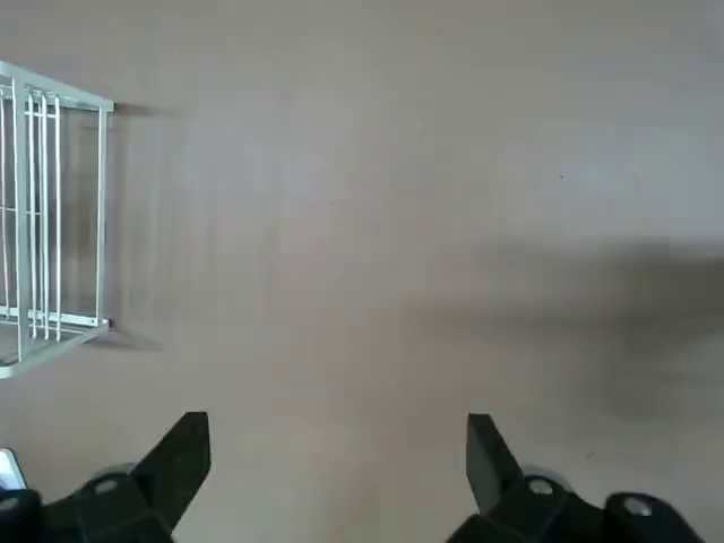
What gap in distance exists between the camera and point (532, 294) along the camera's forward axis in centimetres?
59.2

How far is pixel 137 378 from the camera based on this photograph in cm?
64.4

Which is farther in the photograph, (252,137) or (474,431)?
(252,137)

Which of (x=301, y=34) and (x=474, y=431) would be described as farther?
(x=301, y=34)

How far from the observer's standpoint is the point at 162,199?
0.598 meters

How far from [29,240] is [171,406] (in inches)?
11.91

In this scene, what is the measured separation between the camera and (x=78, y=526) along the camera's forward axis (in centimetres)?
8.5

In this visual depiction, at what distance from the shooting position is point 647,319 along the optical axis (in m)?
0.588

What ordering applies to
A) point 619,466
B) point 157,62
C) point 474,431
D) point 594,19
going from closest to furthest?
point 474,431, point 594,19, point 157,62, point 619,466

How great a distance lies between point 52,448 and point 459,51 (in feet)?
2.695

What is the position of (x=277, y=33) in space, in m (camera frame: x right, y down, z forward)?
(-0.110, -0.311, 0.554)

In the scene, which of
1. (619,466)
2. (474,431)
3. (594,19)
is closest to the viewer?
(474,431)

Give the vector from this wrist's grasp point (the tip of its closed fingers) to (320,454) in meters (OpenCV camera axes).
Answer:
(-0.056, 0.211, 0.491)

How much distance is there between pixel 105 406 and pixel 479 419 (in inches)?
27.16

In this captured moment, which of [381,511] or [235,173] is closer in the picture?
[235,173]

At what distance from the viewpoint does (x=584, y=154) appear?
1.830ft

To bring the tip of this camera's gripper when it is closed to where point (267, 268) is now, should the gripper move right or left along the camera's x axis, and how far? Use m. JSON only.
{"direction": "left", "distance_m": 0.125}

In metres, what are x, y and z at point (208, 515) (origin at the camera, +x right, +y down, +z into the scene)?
(-0.241, 0.369, 0.676)

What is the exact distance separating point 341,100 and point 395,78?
0.243ft

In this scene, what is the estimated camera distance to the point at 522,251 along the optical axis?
1.913ft

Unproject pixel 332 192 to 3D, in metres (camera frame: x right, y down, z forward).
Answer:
(-0.042, -0.113, 0.584)

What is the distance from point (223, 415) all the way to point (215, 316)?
151 millimetres

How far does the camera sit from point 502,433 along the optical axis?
627mm

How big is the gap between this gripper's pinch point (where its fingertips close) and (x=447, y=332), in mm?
468

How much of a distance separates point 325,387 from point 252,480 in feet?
0.623

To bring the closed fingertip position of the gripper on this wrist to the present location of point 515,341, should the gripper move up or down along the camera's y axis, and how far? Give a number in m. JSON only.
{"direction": "down", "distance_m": 0.037}

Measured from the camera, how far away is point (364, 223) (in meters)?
0.588
